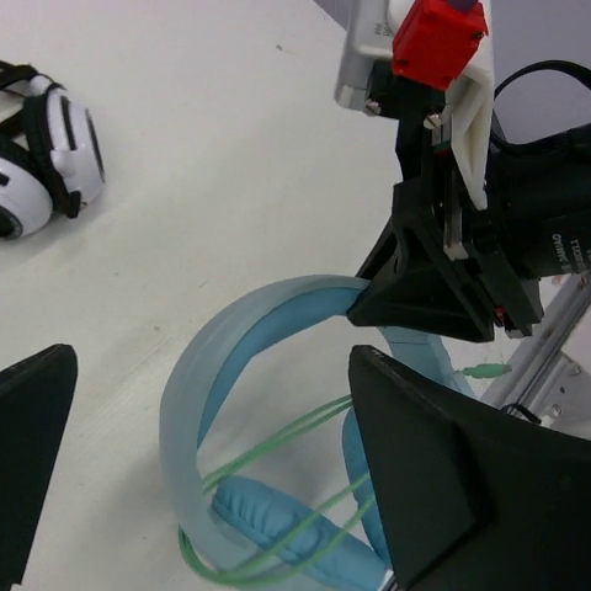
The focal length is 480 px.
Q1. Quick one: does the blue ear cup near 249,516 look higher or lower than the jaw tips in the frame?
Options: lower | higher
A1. lower

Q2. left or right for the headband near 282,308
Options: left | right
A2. right

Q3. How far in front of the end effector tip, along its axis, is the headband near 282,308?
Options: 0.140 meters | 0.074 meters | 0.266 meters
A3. 0.074 meters

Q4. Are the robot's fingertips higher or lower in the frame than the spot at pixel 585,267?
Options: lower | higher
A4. lower

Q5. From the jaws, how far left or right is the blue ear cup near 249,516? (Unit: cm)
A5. Right 1.6 centimeters

